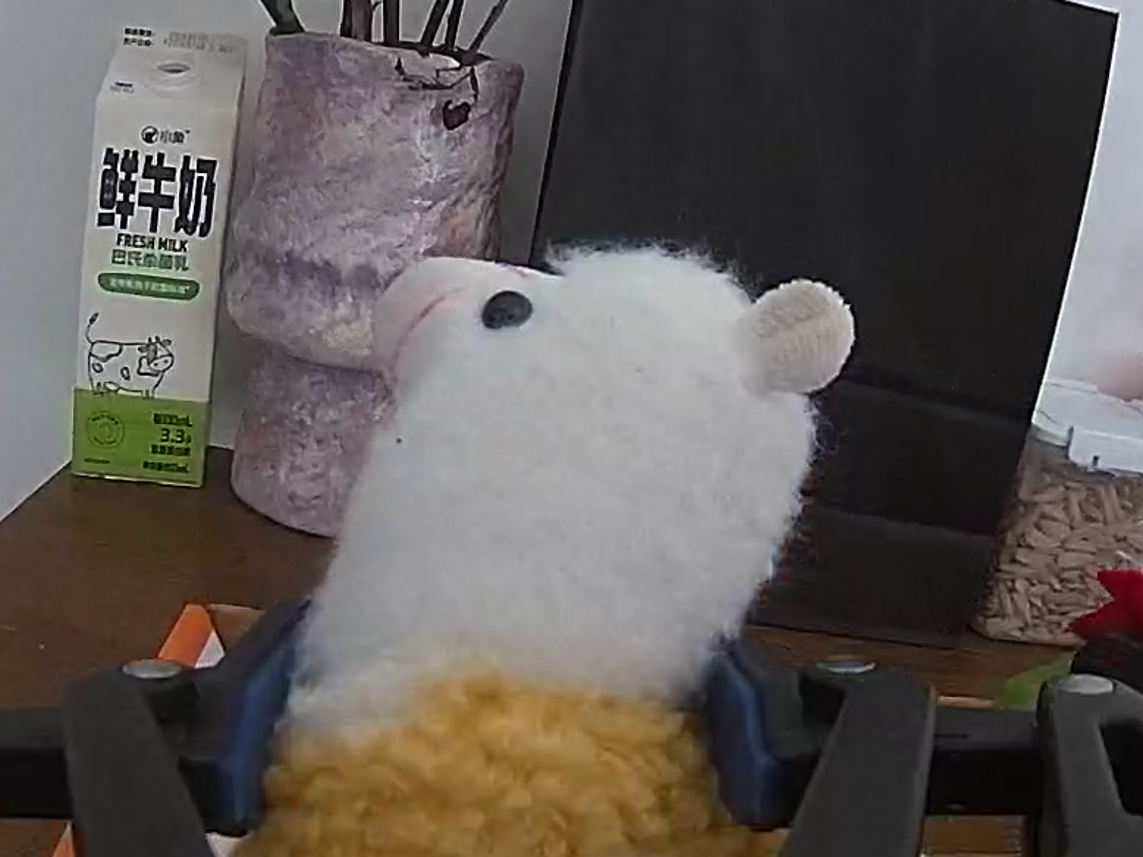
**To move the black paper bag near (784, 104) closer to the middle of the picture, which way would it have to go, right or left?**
left

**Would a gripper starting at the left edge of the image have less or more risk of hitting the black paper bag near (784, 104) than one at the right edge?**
less

